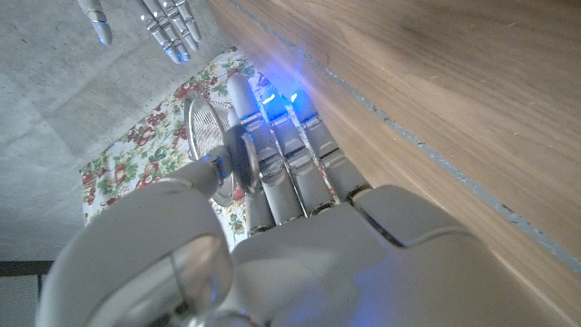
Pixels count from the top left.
Q: Guess how far point (276, 34) is from the lens. No need to be exact. Say it as you would aloud.
A: Forty-six centimetres
Q: closest to cam between point (122, 36) and the table @ (436, 100)?
A: The table @ (436, 100)
Q: Range to point (44, 74)? No need to be exact. Say it as you would aloud.
A: Sixty-nine centimetres
Q: What's the distance from my viewpoint to point (440, 158)? No need to be exact. Say it as you would aloud.
A: Twenty-seven centimetres
Q: Point (419, 178) vs point (233, 37): is the first one nearer the camera?
A: Yes
Q: Estimate the distance from the camera to point (151, 147). No need to be exact. Say it as you would aloud.
A: Eighty-three centimetres
